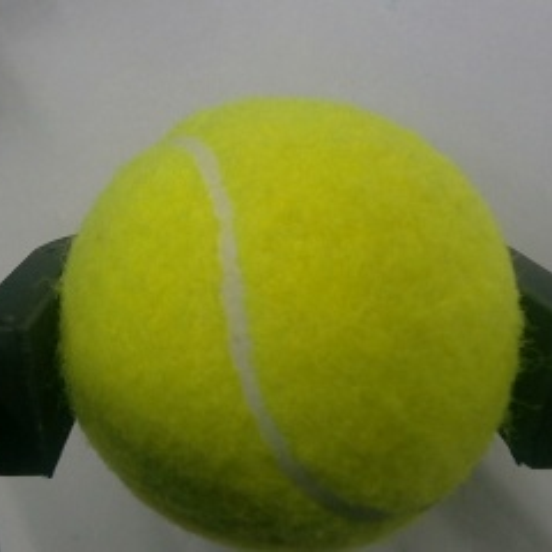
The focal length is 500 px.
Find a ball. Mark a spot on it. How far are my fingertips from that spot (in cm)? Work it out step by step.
Where the fingertips would meet: at (270, 314), depth ≈ 11.2 cm
Ball: at (286, 320), depth ≈ 5.6 cm
Forward = object depth − fingertip depth = 5.6 − 11.2 = -5.6 cm
Right of the fingertips ≈ -0.3 cm
Down from the fingertips ≈ -0.3 cm
Total distance = √(forward² + right² + down²) = √((-5.6)² + (-0.3)² + (-0.3)²) = 5.6 cm
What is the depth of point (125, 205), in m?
0.07
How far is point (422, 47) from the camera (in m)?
0.16
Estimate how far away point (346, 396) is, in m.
0.06
